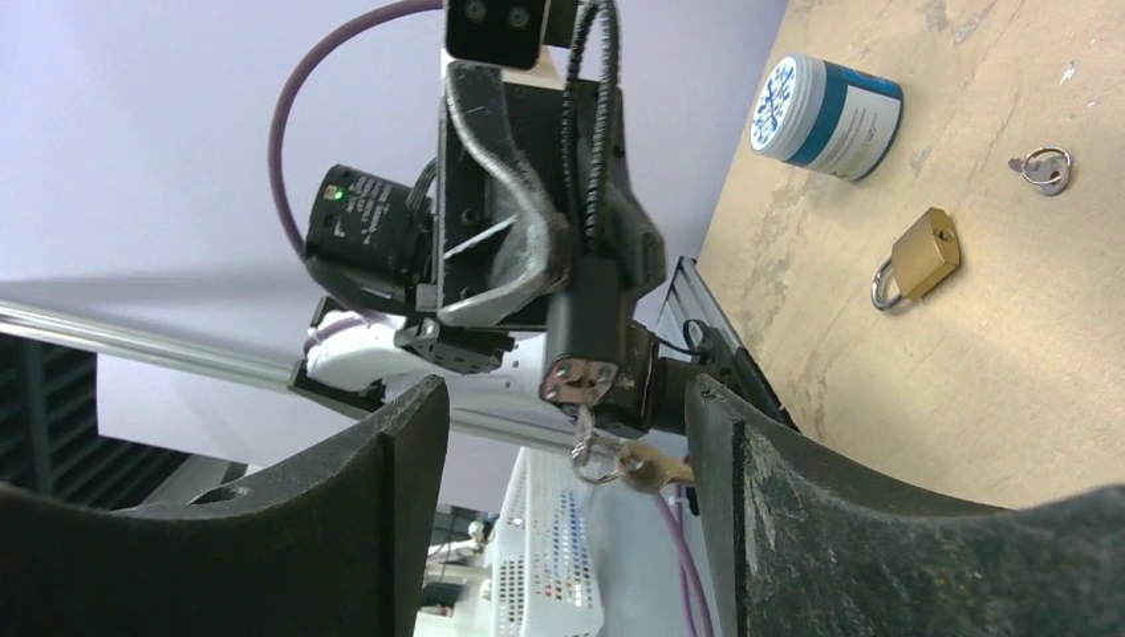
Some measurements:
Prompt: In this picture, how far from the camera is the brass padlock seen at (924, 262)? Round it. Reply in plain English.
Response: From the viewpoint of this photo, the brass padlock seen at (924, 262) is 28 cm away.

